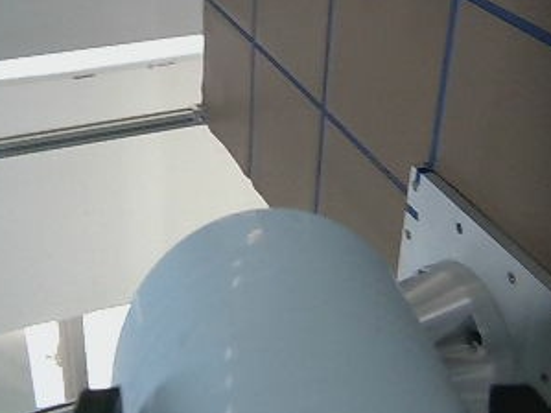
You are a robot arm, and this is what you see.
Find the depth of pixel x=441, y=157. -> 844 mm.
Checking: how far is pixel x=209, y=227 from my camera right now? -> 196 mm.
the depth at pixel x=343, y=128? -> 1033 mm.
